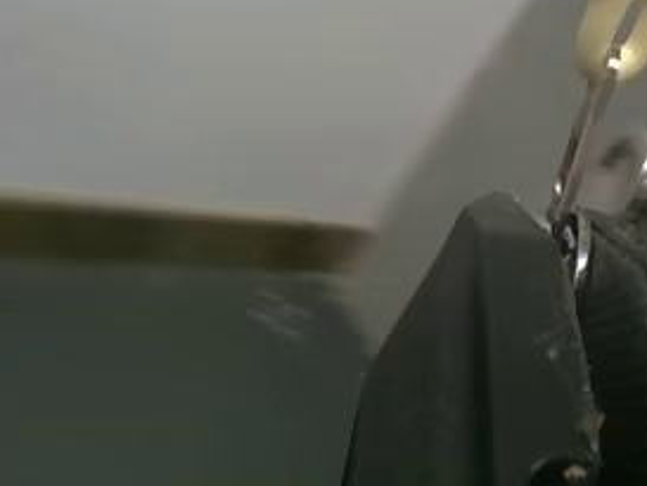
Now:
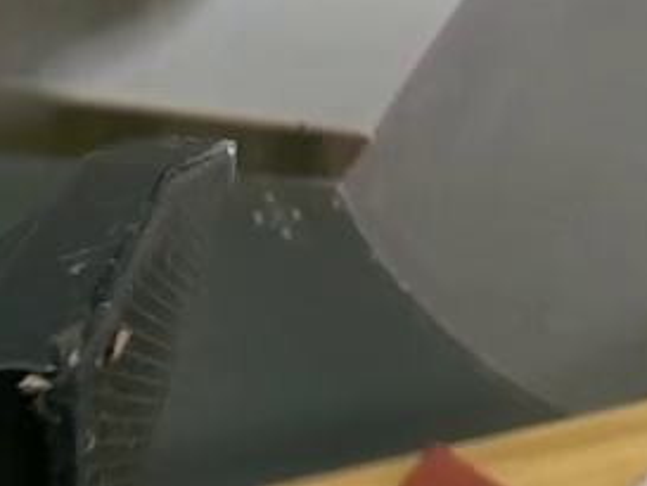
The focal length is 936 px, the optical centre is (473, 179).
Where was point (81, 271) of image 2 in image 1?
on the gripper
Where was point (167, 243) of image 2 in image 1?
on the gripper
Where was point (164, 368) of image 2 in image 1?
on the gripper
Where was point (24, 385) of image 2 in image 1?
on the gripper
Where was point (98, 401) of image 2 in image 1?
on the gripper
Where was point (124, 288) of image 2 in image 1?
on the gripper
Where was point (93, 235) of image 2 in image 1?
on the gripper
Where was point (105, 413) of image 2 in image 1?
on the gripper
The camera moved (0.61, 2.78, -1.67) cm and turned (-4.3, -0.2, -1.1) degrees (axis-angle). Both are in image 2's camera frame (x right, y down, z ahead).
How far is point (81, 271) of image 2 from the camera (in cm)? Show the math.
Same point in image 1: it moves with the camera, so can't triangulate
Estimated depth ~ 6.7 cm
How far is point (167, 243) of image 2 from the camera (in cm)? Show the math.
Same point in image 1: it moves with the camera, so can't triangulate
Estimated depth ~ 7.7 cm
